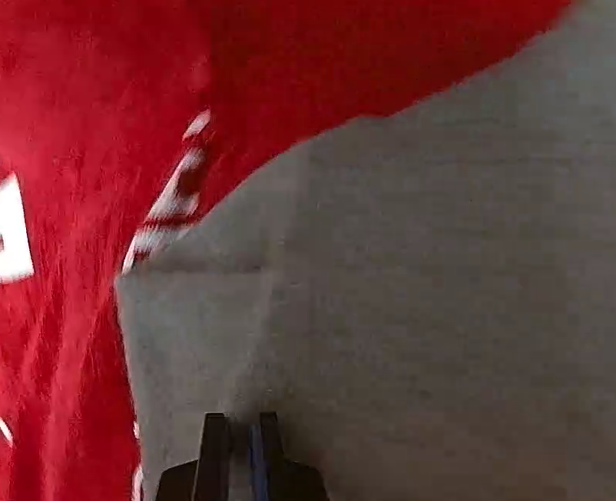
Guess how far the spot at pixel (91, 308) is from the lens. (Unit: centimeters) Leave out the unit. 22.9
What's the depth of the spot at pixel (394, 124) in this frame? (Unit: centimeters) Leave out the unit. 15.4
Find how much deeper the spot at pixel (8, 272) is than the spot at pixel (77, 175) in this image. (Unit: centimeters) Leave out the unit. 4.9
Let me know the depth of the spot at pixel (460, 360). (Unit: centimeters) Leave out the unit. 12.5
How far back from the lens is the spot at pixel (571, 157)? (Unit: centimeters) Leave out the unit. 12.7
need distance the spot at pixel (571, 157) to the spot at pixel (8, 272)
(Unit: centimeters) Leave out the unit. 35.5
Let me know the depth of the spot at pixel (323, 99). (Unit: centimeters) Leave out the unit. 16.3
